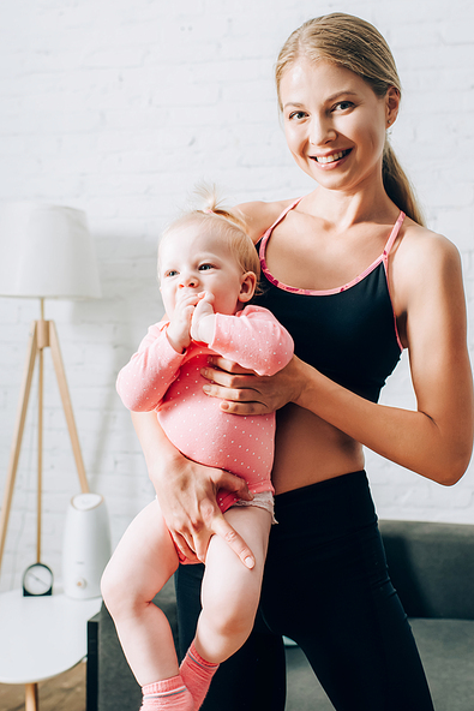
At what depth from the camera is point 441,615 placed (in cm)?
214

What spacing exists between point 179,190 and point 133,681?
1.75 meters

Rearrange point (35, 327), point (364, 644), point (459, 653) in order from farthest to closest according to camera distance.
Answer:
point (35, 327) → point (459, 653) → point (364, 644)

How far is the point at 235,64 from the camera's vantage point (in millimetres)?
2470

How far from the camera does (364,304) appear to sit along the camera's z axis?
95 cm

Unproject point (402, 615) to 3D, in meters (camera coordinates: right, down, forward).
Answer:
(0.25, 0.40, 0.97)

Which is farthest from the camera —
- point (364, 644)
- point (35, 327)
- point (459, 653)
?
point (35, 327)

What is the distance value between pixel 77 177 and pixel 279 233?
71.0 inches

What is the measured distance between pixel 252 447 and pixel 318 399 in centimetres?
12

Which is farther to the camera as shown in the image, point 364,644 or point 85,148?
point 85,148

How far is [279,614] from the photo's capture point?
0.96 metres

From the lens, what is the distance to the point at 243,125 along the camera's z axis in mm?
2484

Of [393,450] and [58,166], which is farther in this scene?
[58,166]

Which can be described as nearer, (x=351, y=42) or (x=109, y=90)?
(x=351, y=42)

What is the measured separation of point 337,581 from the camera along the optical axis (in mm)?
942

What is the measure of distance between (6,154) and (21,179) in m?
0.12

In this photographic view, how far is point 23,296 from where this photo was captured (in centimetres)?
218

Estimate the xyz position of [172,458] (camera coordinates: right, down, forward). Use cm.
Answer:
(-9, 15, 93)

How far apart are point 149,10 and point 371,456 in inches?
77.5

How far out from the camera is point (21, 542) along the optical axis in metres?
2.83

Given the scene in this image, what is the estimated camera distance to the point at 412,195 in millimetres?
1131

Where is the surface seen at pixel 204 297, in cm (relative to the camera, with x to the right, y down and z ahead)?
(-5, -9, 94)

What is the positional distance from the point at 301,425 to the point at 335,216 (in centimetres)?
36
